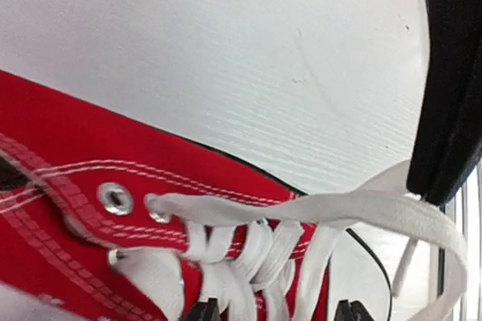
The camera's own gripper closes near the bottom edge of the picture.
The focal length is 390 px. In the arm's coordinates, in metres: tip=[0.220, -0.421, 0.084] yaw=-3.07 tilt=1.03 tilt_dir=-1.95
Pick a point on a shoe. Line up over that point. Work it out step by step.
Shoe: at (104, 215)
Going straight down, the gripper lands at: (238, 310)
Offset right in the picture ≈ -0.047 m
Offset up in the picture ≈ 0.022 m
Picture right, in the arm's axes = (cos(yaw), sin(yaw)) = (cos(-3.07), sin(-3.07)) = (-0.997, -0.072)
Picture up, in the arm's axes = (-sin(yaw), cos(yaw)) = (0.072, -0.997)
Move = offset right × picture right + offset up × picture up = -0.047 × (-0.997, -0.072) + 0.022 × (0.072, -0.997) = (0.048, -0.019) m
Target = tip + move = (0.220, -0.421) + (0.048, -0.019) = (0.268, -0.440) m
Length of the move = √(0.048² + (-0.019)²) = 0.052 m
Lined up already (within 0.02 m)? 0.052 ≥ 0.02, so no
